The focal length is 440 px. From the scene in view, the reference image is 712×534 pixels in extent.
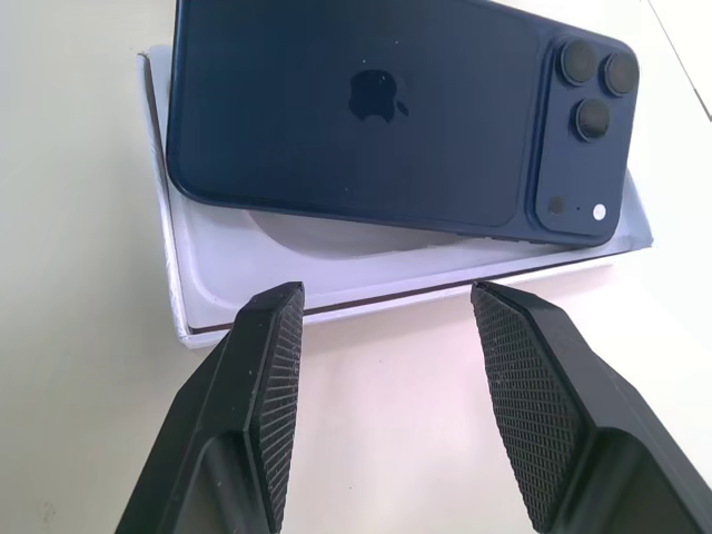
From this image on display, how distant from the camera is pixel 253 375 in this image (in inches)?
2.53

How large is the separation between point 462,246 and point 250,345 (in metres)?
0.103

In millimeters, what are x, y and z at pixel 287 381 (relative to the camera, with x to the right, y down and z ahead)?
(-11, 20, 75)

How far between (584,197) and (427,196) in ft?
0.211

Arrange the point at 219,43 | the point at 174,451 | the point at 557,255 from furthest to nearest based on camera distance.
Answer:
the point at 557,255
the point at 219,43
the point at 174,451

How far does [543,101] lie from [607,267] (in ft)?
0.275

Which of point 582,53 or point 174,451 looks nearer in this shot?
point 174,451

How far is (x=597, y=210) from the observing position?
0.160 meters

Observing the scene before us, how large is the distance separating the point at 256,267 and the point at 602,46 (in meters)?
0.141

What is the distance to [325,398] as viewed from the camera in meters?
0.138

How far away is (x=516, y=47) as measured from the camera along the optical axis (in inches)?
5.65

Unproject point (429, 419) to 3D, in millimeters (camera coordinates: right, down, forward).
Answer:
(26, 50, 143)

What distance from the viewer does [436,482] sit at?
0.140 metres

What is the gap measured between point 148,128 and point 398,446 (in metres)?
0.123

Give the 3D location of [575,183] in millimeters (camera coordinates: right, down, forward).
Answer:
(80, -30, 155)

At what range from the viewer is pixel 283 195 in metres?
0.122

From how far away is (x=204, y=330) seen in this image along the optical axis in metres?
0.126

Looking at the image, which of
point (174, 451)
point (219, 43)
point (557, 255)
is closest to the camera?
point (174, 451)

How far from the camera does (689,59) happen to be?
248 millimetres

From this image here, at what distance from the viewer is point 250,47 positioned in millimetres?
119

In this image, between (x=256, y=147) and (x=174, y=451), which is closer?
(x=174, y=451)

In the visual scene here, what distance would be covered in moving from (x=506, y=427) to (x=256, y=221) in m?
0.088
